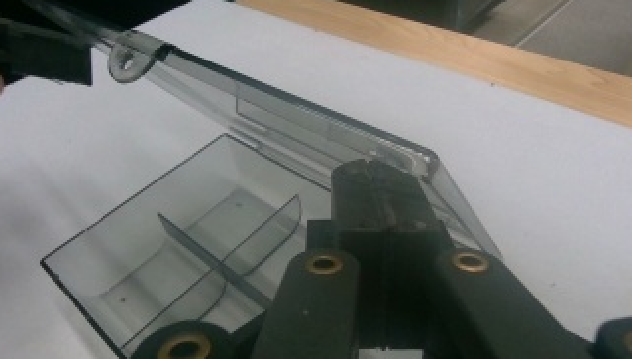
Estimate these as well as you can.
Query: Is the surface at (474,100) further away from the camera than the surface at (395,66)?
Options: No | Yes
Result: No
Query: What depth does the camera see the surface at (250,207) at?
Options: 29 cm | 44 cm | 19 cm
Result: 29 cm
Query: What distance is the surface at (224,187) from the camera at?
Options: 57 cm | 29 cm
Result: 29 cm
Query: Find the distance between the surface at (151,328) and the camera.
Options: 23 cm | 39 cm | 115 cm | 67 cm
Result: 23 cm
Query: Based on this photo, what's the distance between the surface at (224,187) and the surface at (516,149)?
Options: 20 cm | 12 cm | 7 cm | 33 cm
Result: 20 cm
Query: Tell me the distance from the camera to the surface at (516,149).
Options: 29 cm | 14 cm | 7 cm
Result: 29 cm
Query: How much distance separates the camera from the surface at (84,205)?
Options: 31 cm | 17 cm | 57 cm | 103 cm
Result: 31 cm
